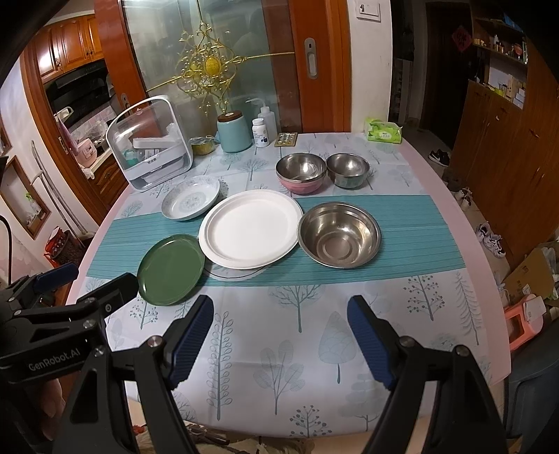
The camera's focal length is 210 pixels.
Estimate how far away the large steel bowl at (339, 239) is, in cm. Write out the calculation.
Actual size ≈ 15.1 cm
Edges: (297, 229), (381, 240)
Size in the image = √((381 − 297)² + (240 − 229)²) = 85 px
Depth = focal length × actual size / size in the image = 210 × 15.1 / 85 = 37.3 cm
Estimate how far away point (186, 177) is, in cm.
64.7
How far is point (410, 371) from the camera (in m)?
0.061
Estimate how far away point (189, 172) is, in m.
0.664
